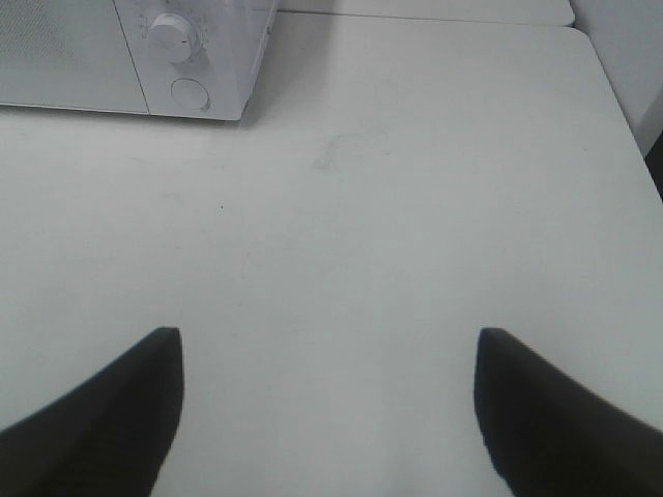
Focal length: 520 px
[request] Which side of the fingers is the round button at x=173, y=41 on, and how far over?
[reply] Just about 125 millimeters to the left.
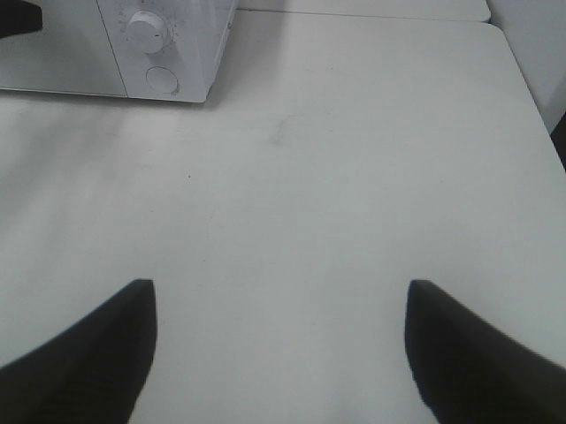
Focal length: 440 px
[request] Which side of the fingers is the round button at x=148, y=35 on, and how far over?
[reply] Just about 125 millimeters to the left.
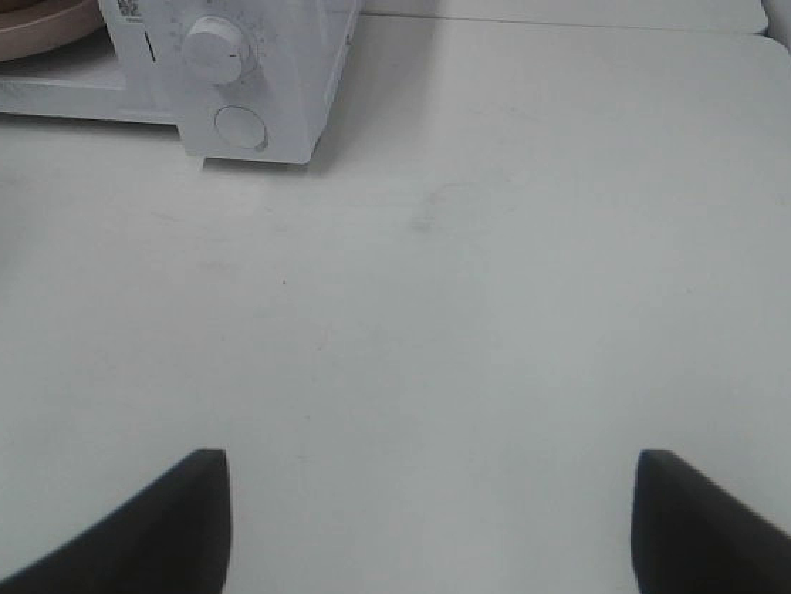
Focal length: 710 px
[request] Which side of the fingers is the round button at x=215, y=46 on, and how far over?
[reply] Just about 125 millimeters to the left.
